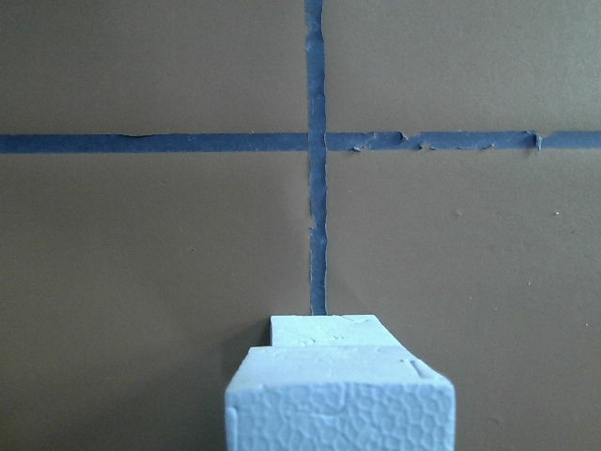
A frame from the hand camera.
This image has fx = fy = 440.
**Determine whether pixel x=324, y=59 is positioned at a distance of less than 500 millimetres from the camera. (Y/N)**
Y.

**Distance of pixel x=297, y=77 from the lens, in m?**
~0.236 metres.

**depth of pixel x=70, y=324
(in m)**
~0.237 metres.

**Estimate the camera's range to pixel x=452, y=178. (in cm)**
~24.8 centimetres.

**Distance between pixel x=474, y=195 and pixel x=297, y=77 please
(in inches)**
~4.7 inches.

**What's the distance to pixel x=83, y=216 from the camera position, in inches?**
~9.2 inches.

